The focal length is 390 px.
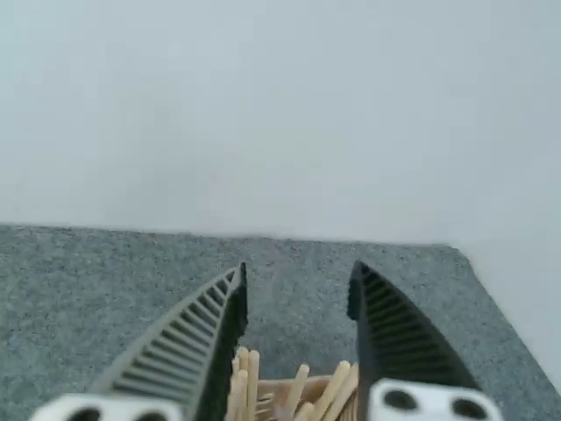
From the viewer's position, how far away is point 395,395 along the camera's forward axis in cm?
7.6

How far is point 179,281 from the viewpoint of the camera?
0.423m

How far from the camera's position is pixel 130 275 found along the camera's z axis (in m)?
0.403

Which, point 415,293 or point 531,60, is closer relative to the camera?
point 531,60

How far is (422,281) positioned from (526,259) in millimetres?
169

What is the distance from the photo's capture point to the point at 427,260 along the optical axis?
657 mm

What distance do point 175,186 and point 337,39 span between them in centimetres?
21.4

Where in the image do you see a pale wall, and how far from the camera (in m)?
[280, 104], 0.382 m

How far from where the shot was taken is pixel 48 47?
28.6 cm

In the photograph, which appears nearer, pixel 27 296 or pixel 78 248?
pixel 27 296

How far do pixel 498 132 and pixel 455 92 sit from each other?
0.117m

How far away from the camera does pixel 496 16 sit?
379mm

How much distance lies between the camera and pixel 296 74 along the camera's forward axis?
0.361m

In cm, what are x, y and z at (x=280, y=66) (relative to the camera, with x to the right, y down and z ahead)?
(0.2, -12.8, 35.1)

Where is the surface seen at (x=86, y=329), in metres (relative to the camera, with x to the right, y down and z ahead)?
(-0.169, 0.103, 0.348)

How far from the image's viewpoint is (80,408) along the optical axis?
7.2 centimetres

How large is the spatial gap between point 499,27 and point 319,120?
0.644ft

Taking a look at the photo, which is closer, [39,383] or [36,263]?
[39,383]
